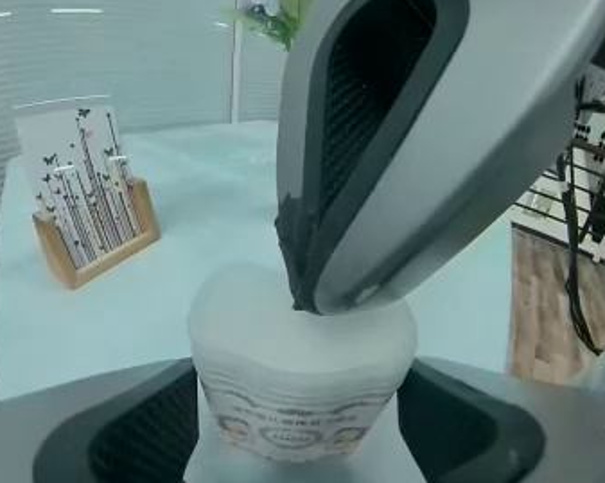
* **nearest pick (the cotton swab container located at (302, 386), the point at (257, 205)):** The cotton swab container located at (302, 386)
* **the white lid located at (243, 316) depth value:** 6.0 cm
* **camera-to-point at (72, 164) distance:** 17.7 cm
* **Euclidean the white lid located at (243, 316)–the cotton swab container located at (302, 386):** 2.6 cm
